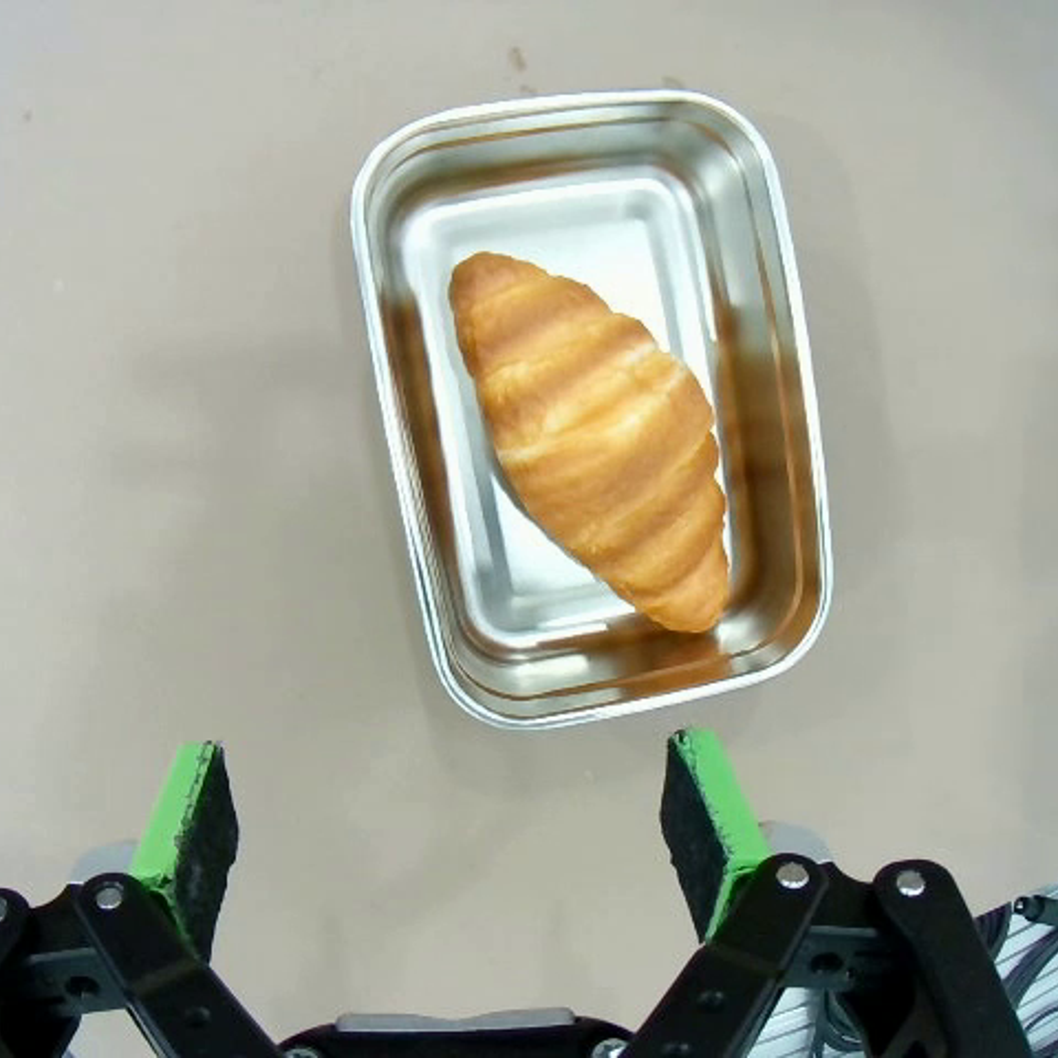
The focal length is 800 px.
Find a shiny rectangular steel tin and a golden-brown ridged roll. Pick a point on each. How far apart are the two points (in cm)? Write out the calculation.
Shiny rectangular steel tin: pixel (642, 197), depth: about 26.7 cm
Golden-brown ridged roll: pixel (598, 419), depth: about 24.9 cm
Difference across the image: about 8.8 cm
Depth difference = 26.7 - 24.9 = 1.8 cm
Distance = sqrt(difference across the image^2 + depth difference^2) = sqrt(8.8^2 + 1.8^2) = 9.0 cm
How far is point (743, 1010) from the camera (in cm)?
7.0
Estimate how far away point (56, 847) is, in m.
0.308
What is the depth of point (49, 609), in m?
0.287
